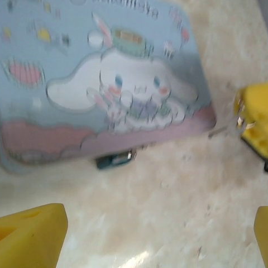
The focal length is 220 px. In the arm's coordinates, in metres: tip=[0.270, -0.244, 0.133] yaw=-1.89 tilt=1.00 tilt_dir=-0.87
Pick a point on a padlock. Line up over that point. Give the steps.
Padlock: pixel (114, 160)
Spot straight below the gripper: (69, 214)
Gap right in the image ≈ 0.022 m
Gap up in the image ≈ 0.044 m
Image right, in the arm's axes = (cos(yaw), sin(yaw)) = (cos(-1.89), sin(-1.89)) = (-0.314, -0.949)
Image up, in the arm's axes = (-sin(yaw), cos(yaw)) = (0.949, -0.314)
Move = gap right × image right + gap up × image up = 0.022 × (-0.314, -0.949) + 0.044 × (0.949, -0.314) = (0.035, -0.035) m
Goal = tip + move = (0.270, -0.244) + (0.035, -0.035) = (0.305, -0.279) m
Length of the move = √(0.035² + (-0.035)²) = 0.049 m
Lined up already (within 0.02 m)? 0.049 ≥ 0.02, so no
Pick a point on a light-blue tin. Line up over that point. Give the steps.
Light-blue tin: pixel (96, 83)
Spot straight below the gripper: (69, 214)
Gap right in the image ≈ -0.019 m, ignoring height (the point only appears right of the landing spot because of the viewpoint)
Gap up in the image ≈ 0.080 m
Image right, in the arm's axes = (cos(yaw), sin(yaw)) = (cos(-1.89), sin(-1.89)) = (-0.314, -0.949)
Image up, in the arm's axes = (-sin(yaw), cos(yaw)) = (0.949, -0.314)
Move = gap right × image right + gap up × image up = -0.019 × (-0.314, -0.949) + 0.080 × (0.949, -0.314) = (0.082, -0.007) m
Goal = tip + move = (0.270, -0.244) + (0.082, -0.007) = (0.352, -0.251) m
Length of the move = √(0.082² + (-0.007)²) = 0.082 m
Lined up already (within 0.02 m)? 0.082 ≥ 0.02, so no
